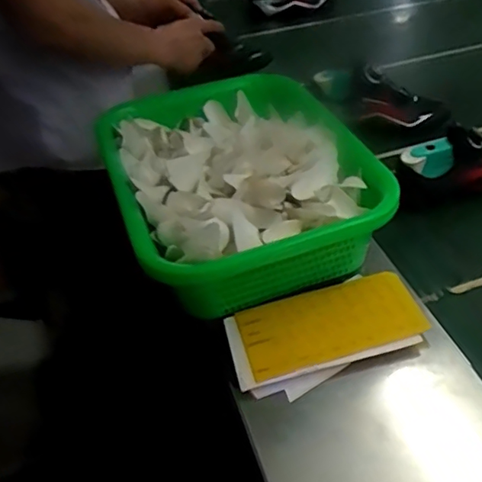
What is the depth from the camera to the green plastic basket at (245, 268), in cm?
72.6
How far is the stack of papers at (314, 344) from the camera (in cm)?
61.0
